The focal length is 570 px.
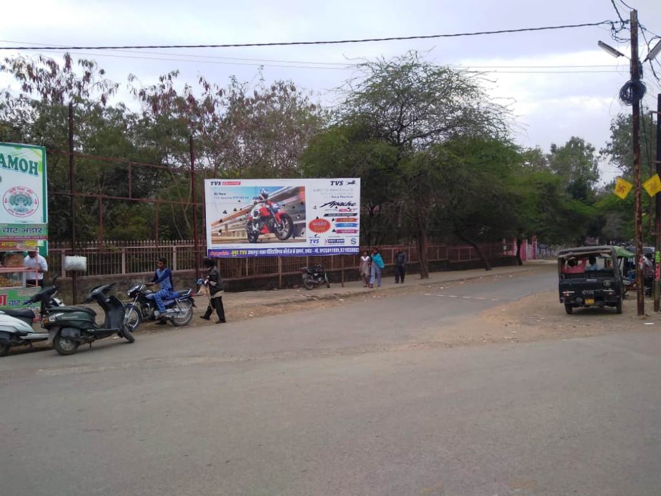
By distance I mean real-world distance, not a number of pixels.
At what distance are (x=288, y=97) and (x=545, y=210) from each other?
22175 millimetres

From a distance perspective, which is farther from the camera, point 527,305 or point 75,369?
point 527,305

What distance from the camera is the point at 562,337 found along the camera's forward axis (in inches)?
467

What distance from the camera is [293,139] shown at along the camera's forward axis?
32031 mm

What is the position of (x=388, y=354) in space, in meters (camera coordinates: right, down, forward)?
(1.00, 1.83, 9.76)

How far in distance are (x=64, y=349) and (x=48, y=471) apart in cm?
603

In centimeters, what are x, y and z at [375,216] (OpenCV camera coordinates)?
(252, -180, 3197)

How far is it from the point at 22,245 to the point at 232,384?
752 centimetres

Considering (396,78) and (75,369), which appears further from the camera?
(396,78)

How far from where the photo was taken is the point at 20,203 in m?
12.6

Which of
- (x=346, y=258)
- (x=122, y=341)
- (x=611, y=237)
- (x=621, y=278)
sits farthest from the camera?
(x=611, y=237)

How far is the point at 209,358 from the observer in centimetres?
969

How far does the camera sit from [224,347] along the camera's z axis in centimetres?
1067

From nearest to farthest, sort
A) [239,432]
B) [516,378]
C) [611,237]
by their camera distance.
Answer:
[239,432] < [516,378] < [611,237]

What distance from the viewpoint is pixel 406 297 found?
2053cm

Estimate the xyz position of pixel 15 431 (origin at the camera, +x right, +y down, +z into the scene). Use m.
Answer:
(-3.04, 1.77, 5.48)

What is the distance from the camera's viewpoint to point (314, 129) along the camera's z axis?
3141 cm

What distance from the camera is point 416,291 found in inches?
904

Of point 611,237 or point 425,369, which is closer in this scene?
point 425,369

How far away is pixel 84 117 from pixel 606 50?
2475 centimetres

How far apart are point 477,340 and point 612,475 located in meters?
7.16

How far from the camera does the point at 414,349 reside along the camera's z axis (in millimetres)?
10336

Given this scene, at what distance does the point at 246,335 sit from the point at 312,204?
919cm
